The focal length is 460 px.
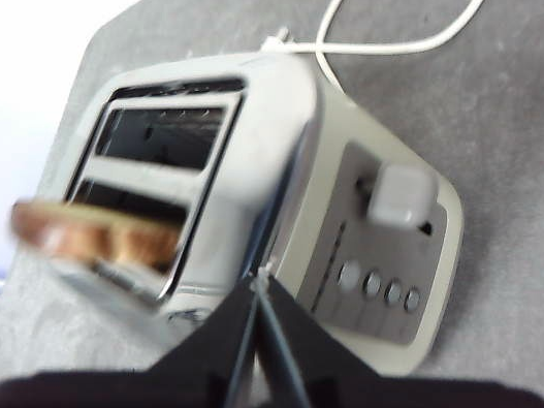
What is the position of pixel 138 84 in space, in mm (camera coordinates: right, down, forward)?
(-90, -81, 312)

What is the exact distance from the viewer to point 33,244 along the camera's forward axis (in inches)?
9.07

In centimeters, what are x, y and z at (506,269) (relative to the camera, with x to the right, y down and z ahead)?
(14.5, 4.0, 29.3)

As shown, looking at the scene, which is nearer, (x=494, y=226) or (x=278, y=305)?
(x=278, y=305)

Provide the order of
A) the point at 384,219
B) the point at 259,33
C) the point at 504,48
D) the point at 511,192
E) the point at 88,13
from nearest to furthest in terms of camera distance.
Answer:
the point at 384,219 < the point at 511,192 < the point at 504,48 < the point at 259,33 < the point at 88,13

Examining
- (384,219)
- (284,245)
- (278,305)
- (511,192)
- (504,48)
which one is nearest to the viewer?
(278,305)

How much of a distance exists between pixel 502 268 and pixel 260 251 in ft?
0.600

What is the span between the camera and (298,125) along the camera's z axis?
0.198m

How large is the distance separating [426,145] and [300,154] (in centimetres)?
19.6

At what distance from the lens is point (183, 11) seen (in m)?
0.733

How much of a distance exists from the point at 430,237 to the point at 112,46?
823mm

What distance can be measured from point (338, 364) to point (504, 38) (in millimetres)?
338

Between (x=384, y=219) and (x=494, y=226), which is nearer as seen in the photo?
(x=384, y=219)

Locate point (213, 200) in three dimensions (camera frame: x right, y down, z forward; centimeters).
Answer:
(-2.7, -0.1, 21.5)

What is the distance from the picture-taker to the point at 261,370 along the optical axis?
12.0cm

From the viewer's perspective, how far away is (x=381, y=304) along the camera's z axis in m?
0.244

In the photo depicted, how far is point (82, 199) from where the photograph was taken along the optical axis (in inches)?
12.72

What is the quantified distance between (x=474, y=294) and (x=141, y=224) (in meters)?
0.211

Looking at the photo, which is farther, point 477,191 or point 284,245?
point 477,191

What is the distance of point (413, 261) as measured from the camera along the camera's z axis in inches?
10.16

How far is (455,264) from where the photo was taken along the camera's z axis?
0.959 feet

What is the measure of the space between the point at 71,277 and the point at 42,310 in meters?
0.525

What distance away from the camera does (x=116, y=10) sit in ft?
3.037
